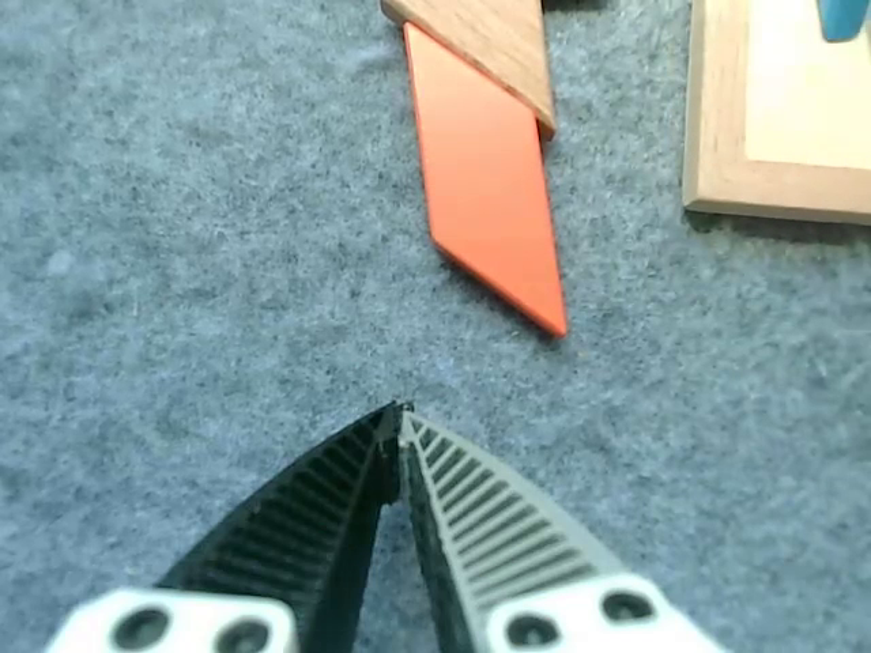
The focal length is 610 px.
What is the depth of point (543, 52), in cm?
13.1
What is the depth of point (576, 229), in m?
0.137
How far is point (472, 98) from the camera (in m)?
0.130
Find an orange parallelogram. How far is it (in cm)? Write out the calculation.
Pixel: (485, 184)
Edges: (425, 188), (544, 171)
Span in the image = √((544 − 425)² + (188 − 171)²) = 120 px
Real span ≈ 2.5 cm
Depth = focal length × real span / span in the image = 610 × 2.5 / 120 = 12.7 cm
